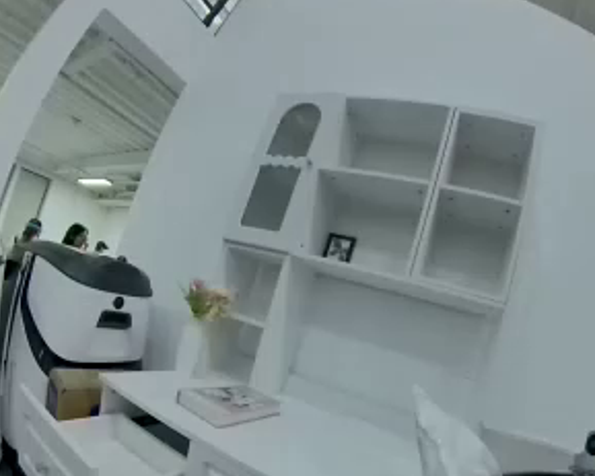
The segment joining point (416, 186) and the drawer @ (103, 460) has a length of 126cm.
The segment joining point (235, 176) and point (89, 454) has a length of 139cm.
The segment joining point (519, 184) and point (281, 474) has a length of 127cm.
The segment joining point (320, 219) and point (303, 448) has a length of 84cm.
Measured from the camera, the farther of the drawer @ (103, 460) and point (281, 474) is the drawer @ (103, 460).
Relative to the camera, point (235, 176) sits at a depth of 173cm.
